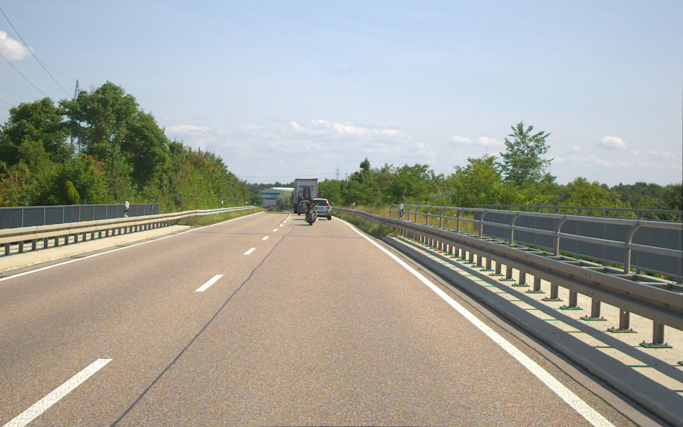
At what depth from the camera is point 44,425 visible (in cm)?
799

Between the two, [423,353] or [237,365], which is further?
[423,353]

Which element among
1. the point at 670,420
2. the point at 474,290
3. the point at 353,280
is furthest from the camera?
the point at 353,280

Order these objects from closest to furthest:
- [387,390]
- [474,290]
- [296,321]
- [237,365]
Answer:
[387,390] < [237,365] < [296,321] < [474,290]

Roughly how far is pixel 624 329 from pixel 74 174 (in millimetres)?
48908

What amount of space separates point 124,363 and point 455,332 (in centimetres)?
403

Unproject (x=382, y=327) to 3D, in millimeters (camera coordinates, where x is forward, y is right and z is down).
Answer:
(13726, 482, 1322)

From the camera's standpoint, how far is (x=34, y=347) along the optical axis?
1191 cm

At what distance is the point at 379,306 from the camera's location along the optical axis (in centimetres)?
1626

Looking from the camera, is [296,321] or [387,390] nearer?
[387,390]

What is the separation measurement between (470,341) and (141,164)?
192 feet

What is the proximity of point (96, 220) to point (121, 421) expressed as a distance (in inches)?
1098

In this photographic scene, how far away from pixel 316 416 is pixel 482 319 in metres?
6.73

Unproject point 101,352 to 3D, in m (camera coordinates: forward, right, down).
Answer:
(11.59, -2.26, 1.35)

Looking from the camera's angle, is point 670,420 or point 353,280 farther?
point 353,280

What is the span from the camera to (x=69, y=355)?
1133 centimetres

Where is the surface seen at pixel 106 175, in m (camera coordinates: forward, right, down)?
(59.38, -11.35, -1.64)

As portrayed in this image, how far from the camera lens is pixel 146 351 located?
1178 cm

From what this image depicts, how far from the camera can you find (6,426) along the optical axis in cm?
786

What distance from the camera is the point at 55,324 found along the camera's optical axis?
1395 cm

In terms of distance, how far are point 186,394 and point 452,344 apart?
12.5 ft

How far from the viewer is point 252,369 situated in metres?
10.6

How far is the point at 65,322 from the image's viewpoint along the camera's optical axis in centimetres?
1426
